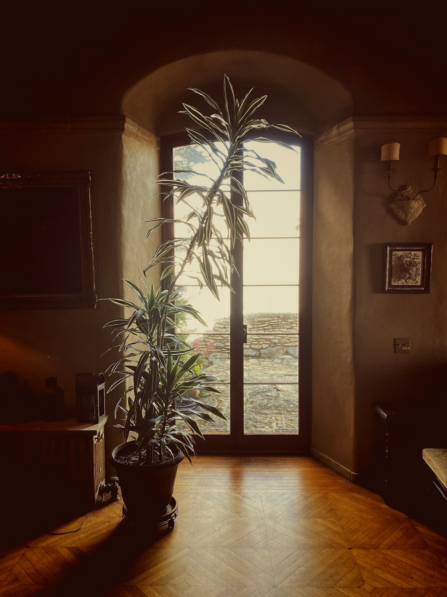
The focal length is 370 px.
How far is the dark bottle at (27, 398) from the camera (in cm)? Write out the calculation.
Edge pixels: (27, 379), (28, 422)
Actual size ≈ 30.9 cm
Size in the image = √((28 - 27)² + (422 - 379)²) = 43 px
Distance = focal length · actual size / size in the image = 370 · 30.9 / 43 = 265.9 cm
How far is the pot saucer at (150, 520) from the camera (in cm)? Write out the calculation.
Edge pixels: (122, 505), (177, 513)
Actual size ≈ 36.0 cm
Size in the image = √((177 - 122)² + (513 - 505)²) = 56 px
Distance = focal length · actual size / size in the image = 370 · 36.0 / 56 = 237.9 cm
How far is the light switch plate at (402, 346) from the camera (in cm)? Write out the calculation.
Edge pixels: (393, 345), (411, 345)
Actual size ≈ 14.3 cm
Size in the image = 411 - 393 = 18 px
Distance = focal length · actual size / size in the image = 370 · 14.3 / 18 = 293.9 cm
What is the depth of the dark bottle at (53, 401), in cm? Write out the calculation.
Edge pixels: (52, 376), (52, 421)
Actual size ≈ 32.8 cm
Size in the image = 421 - 376 = 45 px
Distance = focal length · actual size / size in the image = 370 · 32.8 / 45 = 269.7 cm
